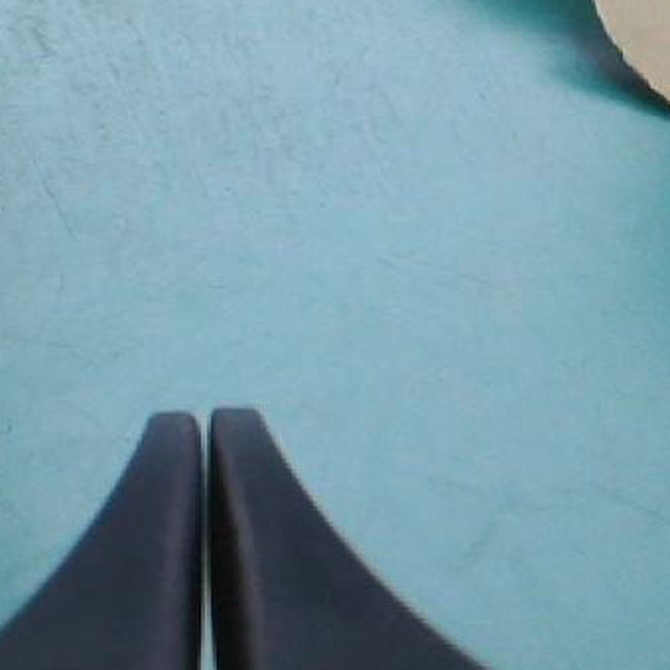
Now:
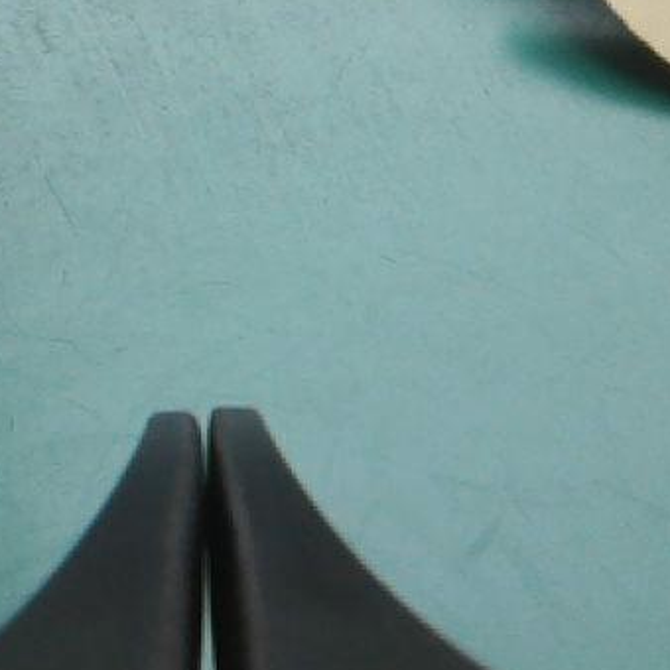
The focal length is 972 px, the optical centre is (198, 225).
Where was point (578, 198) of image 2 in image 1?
[574, 202]
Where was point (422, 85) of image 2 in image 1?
[419, 90]
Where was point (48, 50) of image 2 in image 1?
[46, 54]
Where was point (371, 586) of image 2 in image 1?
on the gripper
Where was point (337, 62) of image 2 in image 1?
[335, 66]
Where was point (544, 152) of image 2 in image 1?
[541, 157]
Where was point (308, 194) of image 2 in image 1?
[305, 198]
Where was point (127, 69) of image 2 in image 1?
[124, 74]
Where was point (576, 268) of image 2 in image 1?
[572, 273]
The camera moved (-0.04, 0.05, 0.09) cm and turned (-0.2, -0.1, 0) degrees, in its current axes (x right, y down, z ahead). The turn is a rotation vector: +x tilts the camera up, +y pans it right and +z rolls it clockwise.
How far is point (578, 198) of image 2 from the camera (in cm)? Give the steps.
Match in image 1: (574, 202)
Lens distortion: small
Without the rotation = (574, 202) rotated by (0.2, 0.1, 0) degrees = (576, 199)
Disparity in x = 576 − 578 = -2 px, too small to triangulate
Estimated depth ≈ 36.1 cm
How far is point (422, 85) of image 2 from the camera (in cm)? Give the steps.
Match in image 1: (419, 90)
Lens distortion: small
Without the rotation = (419, 90) rotated by (0.2, 0.1, 0) degrees = (421, 86)
Disparity in x = 421 − 422 = -1 px, too small to triangulate
Estimated depth ≈ 38.8 cm
